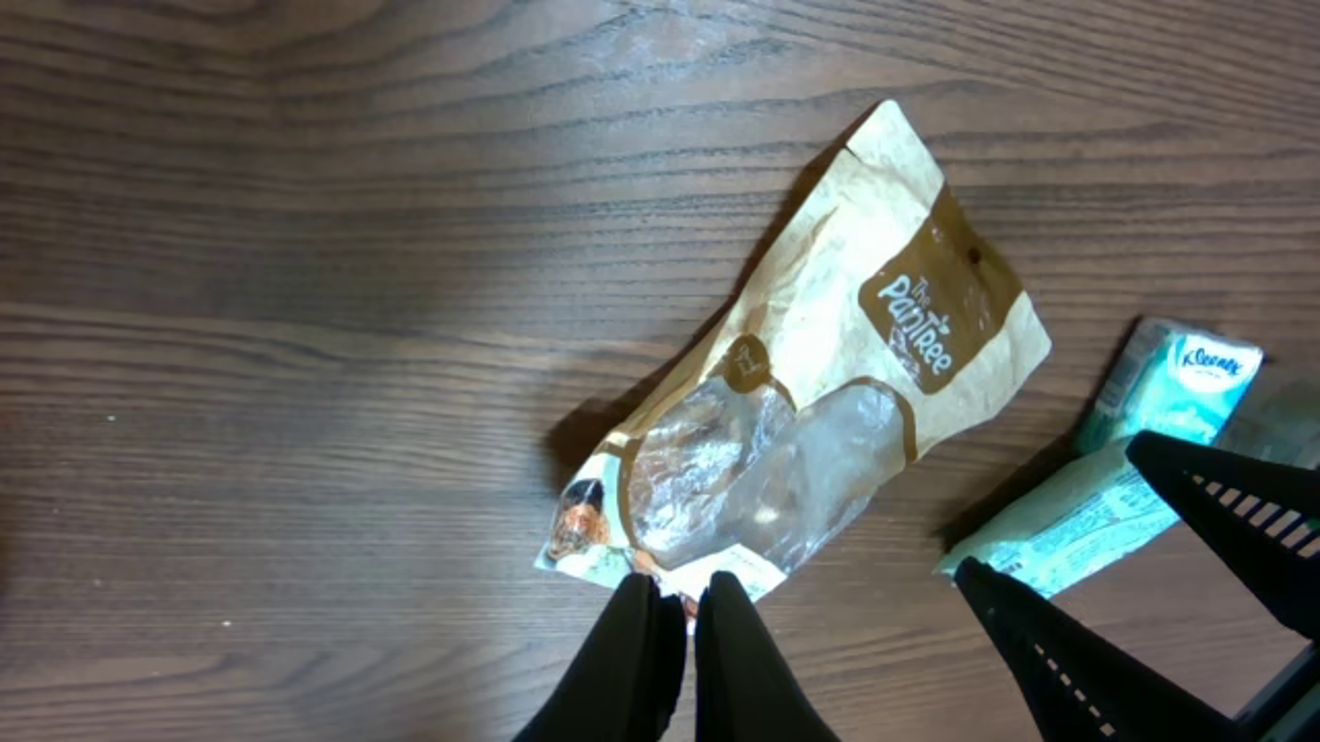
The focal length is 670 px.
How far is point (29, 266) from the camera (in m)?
0.216
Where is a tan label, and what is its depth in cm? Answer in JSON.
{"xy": [941, 291], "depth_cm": 27.2}
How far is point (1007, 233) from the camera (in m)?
0.287
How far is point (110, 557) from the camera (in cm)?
26.5
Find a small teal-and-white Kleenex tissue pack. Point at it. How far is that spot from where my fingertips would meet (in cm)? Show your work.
Where the fingertips would meet: pixel (655, 610), depth ≈ 9.5 cm
Small teal-and-white Kleenex tissue pack: pixel (1094, 514), depth ≈ 32.5 cm
Forward = object depth - fingertip depth = 32.5 - 9.5 = 23.0 cm
Right of the fingertips ≈ 21.2 cm
Down from the fingertips ≈ 3.5 cm
Distance = √(forward² + right² + down²) = √(23.0² + 21.2² + 3.5²) = 31.5 cm
